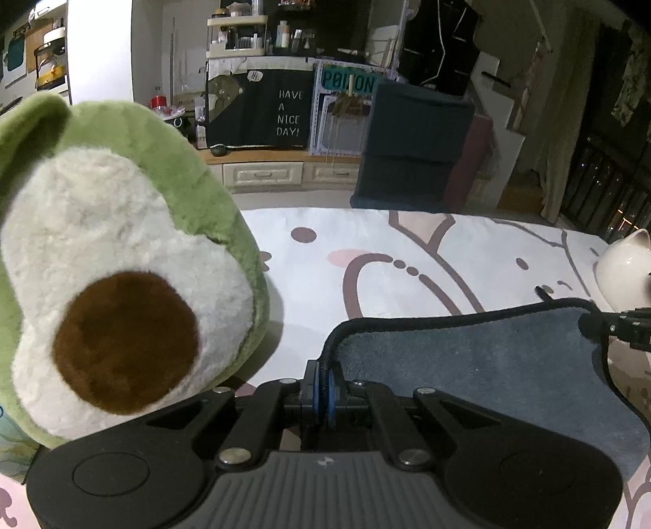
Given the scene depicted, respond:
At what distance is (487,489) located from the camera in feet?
0.143

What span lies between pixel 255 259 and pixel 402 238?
192mm

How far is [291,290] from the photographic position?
23.4 centimetres

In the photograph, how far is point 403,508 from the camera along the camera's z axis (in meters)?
0.043

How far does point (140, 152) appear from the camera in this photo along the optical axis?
10.8 centimetres

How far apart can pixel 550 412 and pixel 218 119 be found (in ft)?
6.171

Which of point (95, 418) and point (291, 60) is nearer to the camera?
point (95, 418)

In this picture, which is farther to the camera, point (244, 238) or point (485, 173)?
point (485, 173)

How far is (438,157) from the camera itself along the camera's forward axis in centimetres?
92.3

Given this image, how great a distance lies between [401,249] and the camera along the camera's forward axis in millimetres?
289

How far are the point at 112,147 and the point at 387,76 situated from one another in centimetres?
180.6

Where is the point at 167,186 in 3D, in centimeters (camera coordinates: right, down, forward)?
(-7.1, -5.0, 11.7)

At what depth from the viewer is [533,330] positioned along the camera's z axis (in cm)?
22.2

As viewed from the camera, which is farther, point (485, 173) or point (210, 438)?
point (485, 173)

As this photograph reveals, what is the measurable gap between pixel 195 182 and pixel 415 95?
888 mm

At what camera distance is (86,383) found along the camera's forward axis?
0.095m

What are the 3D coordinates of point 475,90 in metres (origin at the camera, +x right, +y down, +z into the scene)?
(0.945, -1.297, 1.402)

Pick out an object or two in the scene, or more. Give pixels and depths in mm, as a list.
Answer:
- grey towel (480, 359): 200 mm
